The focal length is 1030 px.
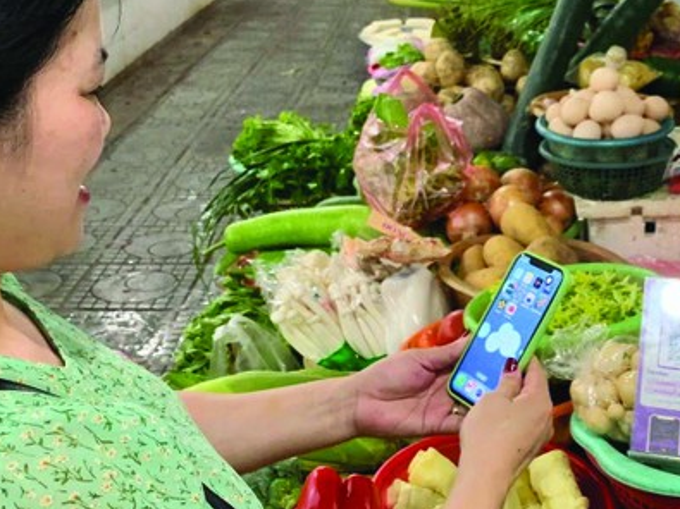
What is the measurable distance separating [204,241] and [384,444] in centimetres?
193

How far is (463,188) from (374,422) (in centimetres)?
137

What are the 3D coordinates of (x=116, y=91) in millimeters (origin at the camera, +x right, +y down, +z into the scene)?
(-1738, -1291, 8322)

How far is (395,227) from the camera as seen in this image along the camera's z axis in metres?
2.85

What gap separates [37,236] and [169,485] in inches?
11.5

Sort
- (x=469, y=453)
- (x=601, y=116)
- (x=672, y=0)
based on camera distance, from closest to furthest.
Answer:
1. (x=469, y=453)
2. (x=601, y=116)
3. (x=672, y=0)

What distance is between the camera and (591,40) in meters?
3.43

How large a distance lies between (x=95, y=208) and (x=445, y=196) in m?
3.25

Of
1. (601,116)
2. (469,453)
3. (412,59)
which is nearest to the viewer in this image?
(469,453)

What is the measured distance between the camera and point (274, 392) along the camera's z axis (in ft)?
5.81

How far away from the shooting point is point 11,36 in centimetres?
97

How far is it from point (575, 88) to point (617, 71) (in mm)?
460

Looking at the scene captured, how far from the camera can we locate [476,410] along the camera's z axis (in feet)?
4.61

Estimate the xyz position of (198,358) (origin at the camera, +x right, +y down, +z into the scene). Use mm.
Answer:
(-386, 286, 3006)

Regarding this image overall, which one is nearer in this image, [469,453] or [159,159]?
[469,453]

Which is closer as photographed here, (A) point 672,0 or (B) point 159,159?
(A) point 672,0

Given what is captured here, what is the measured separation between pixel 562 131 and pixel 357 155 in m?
0.66

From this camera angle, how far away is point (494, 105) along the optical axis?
377cm

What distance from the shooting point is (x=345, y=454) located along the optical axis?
225cm

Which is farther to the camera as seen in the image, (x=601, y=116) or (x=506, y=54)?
(x=506, y=54)

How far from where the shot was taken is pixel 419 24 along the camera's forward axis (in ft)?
24.4

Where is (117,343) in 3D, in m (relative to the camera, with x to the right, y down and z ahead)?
(-0.88, 0.35, 4.38)

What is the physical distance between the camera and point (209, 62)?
916cm
